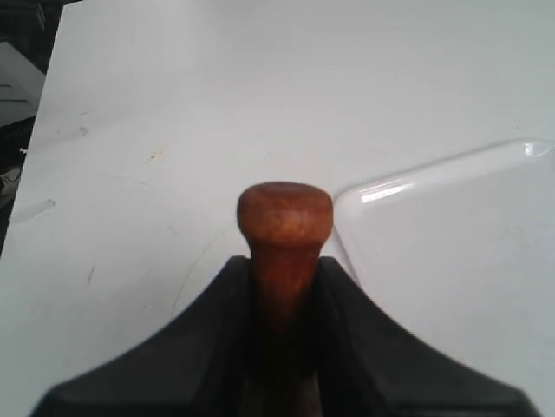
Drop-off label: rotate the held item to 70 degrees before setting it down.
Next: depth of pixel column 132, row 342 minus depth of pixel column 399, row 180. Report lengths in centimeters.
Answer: -5.5 cm
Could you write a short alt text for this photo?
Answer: A gripper holds a reddish-brown object with a rounded end above a scuffed white surface.
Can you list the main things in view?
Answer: There is a reddish-brown object with a rounded end, dark gripper fingers, a white surface and a white tray-like item with a raised rim.
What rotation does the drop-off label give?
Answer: 70 degrees
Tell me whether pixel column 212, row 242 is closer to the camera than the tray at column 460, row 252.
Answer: No
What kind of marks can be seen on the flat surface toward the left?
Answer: It has a few small dark scuffs and scratches, plus a tiny yellowish-orange speck.
